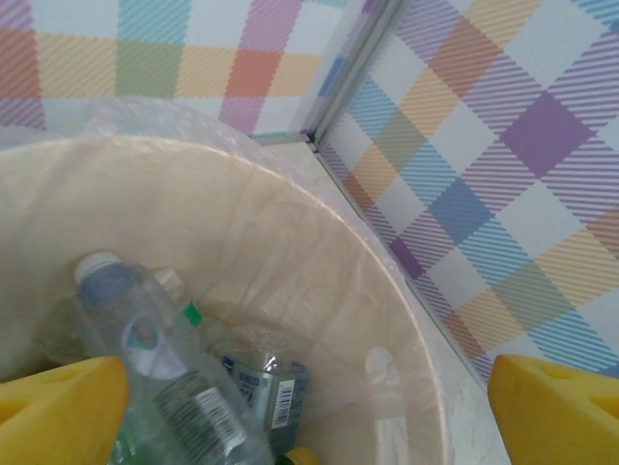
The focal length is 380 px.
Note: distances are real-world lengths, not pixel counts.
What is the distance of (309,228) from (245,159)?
2.44 inches

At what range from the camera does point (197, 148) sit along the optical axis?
0.749 ft

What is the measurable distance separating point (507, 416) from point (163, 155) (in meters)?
0.208

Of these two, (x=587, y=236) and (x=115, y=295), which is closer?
(x=115, y=295)

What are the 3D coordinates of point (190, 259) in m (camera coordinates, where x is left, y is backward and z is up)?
(0.093, -0.310, -0.021)

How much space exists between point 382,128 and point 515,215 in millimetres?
293

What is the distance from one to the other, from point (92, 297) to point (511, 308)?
617 millimetres

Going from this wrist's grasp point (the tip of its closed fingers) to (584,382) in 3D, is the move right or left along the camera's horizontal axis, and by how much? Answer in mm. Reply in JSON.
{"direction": "right", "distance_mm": 54}

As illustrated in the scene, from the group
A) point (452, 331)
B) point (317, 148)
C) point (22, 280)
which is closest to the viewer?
point (22, 280)

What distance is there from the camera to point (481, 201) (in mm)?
624

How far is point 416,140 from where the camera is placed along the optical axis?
27.18 inches

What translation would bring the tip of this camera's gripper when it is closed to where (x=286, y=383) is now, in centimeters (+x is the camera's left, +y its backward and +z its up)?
(1.3, -17.8, -7.1)

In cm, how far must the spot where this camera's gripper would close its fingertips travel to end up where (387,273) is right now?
14.8

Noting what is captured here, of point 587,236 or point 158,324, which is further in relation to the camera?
point 587,236

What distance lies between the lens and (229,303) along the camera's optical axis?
1.136ft

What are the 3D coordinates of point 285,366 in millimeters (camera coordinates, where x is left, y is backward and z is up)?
(13, -276, -97)

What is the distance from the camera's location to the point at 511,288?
2.020ft

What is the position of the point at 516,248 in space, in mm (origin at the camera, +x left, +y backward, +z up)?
(-336, -596, -23)

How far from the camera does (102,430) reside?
83mm

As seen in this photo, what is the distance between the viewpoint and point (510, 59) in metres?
0.545

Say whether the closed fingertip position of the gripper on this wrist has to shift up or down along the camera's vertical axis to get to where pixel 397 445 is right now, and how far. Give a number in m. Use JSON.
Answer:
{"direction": "down", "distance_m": 0.079}

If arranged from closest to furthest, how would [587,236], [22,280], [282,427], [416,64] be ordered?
[22,280]
[282,427]
[587,236]
[416,64]

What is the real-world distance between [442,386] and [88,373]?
17.4 centimetres

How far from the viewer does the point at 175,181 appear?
24.3 centimetres

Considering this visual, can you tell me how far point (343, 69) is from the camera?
2.414ft

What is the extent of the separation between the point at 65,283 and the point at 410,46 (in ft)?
2.093

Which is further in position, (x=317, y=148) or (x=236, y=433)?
(x=317, y=148)
